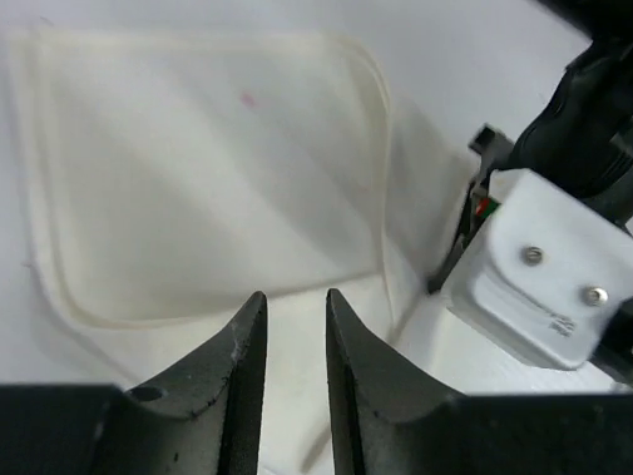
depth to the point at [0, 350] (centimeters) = 21.1
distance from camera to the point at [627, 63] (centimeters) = 18.8
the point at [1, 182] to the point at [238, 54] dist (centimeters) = 15.0
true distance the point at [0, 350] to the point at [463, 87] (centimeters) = 34.2
